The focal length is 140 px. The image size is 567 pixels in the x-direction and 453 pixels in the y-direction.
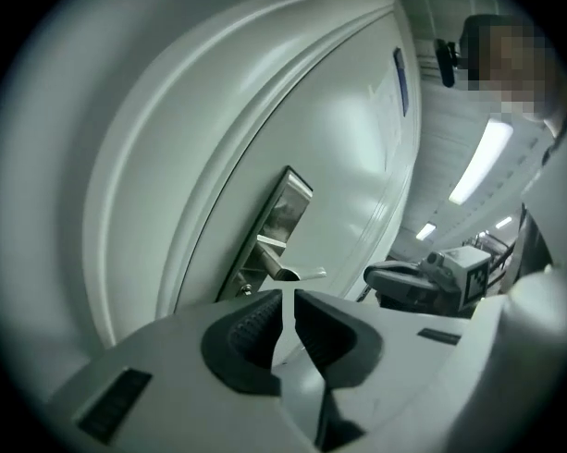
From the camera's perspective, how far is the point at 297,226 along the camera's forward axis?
27.0cm

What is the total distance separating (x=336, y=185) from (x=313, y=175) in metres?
0.09

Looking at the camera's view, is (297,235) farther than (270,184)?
Yes

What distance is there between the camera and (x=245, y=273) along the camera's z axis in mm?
214

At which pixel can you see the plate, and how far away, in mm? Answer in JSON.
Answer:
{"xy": [282, 218], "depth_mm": 216}

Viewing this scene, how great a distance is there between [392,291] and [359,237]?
49.8cm

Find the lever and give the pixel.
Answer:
(290,271)

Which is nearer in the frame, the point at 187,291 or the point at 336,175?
the point at 187,291

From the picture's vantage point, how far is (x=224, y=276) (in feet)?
0.65

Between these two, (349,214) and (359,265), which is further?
(359,265)

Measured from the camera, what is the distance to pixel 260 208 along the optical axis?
0.19 meters

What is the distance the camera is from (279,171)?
0.603 feet

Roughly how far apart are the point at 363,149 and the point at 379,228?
2.329 feet

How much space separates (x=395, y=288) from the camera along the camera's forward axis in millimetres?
136

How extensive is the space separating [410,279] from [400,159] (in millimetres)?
799

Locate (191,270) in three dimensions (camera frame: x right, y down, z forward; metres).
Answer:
(-0.117, 0.057, 0.157)

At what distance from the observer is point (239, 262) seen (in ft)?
0.67

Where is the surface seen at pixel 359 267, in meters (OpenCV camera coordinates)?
(0.514, 0.283, 0.861)

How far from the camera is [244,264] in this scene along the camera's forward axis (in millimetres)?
207
